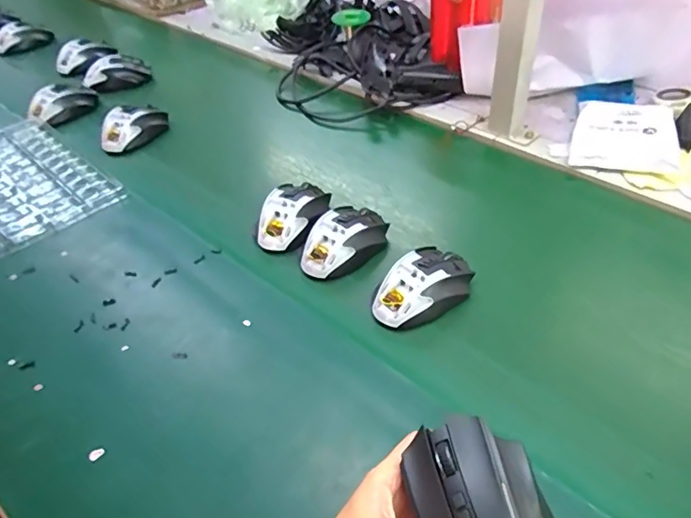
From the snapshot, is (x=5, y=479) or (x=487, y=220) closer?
(x=5, y=479)

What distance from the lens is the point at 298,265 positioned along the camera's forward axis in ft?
1.945

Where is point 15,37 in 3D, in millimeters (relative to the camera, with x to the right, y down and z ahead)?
(-668, -442, 1162)

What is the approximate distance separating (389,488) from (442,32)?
0.758 m

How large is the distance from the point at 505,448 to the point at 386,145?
631 millimetres

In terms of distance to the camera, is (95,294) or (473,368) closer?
(473,368)

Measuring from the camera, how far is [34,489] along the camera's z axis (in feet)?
1.344

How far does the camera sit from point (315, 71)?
0.961m

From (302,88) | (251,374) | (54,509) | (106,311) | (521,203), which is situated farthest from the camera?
(302,88)

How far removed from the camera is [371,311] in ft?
1.720

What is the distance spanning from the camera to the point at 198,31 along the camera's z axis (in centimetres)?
118.3

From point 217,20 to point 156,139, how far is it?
0.515 meters

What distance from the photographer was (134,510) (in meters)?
0.405

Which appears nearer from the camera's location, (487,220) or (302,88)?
(487,220)

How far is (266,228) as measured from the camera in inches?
24.39

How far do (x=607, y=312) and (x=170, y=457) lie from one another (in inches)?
27.26

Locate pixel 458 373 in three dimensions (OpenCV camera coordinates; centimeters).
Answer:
(10.5, 10.7, 45.8)

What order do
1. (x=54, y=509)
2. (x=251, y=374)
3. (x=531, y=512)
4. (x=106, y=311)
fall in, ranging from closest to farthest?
(x=531, y=512) < (x=54, y=509) < (x=251, y=374) < (x=106, y=311)

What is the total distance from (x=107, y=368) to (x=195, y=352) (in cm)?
8.1

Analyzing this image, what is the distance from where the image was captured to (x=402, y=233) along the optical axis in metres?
0.623

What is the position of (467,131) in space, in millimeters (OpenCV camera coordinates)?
(180, -182, 765)

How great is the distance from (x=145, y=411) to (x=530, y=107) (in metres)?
0.686

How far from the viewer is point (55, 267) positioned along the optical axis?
616mm
